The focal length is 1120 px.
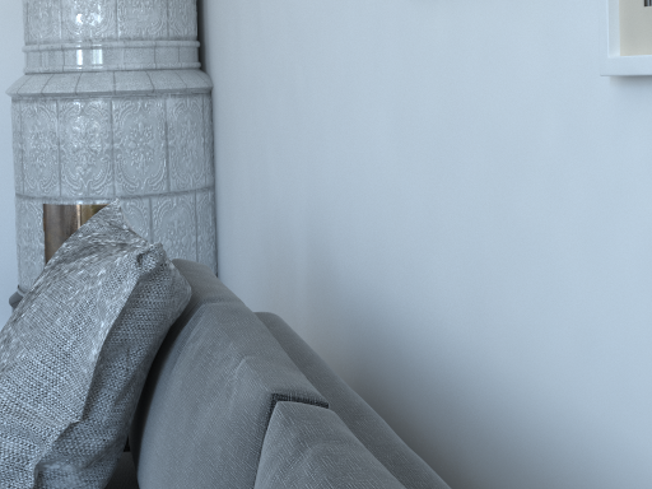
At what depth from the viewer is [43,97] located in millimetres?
3573

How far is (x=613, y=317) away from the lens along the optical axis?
4.03ft

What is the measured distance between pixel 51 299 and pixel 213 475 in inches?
20.4

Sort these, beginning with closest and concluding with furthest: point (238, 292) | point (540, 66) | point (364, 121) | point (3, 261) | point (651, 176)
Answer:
1. point (651, 176)
2. point (540, 66)
3. point (364, 121)
4. point (238, 292)
5. point (3, 261)

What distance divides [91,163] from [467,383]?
7.13ft

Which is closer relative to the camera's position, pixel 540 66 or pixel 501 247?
pixel 540 66

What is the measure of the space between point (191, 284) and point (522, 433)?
69cm

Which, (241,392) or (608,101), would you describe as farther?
(241,392)

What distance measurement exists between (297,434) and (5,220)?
10.6 feet

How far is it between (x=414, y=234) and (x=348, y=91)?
0.44 meters

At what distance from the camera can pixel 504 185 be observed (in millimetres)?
1474

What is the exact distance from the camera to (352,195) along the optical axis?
219 cm

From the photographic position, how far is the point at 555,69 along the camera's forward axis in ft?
4.28

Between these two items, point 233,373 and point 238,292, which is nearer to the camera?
point 233,373

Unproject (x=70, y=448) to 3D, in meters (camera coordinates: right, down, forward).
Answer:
(-0.38, 0.30, 1.70)

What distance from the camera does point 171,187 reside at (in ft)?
12.0

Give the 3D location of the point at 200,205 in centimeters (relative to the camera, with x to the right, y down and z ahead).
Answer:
(-42, -13, 377)

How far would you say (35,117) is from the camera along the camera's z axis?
3.61 metres

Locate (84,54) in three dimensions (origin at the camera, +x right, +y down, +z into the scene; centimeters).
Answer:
(-78, -61, 356)

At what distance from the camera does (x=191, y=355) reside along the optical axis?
167 cm

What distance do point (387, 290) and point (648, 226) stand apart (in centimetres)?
90

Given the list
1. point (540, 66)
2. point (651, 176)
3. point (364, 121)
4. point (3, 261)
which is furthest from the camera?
point (3, 261)

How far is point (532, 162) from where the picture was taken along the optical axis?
139 centimetres
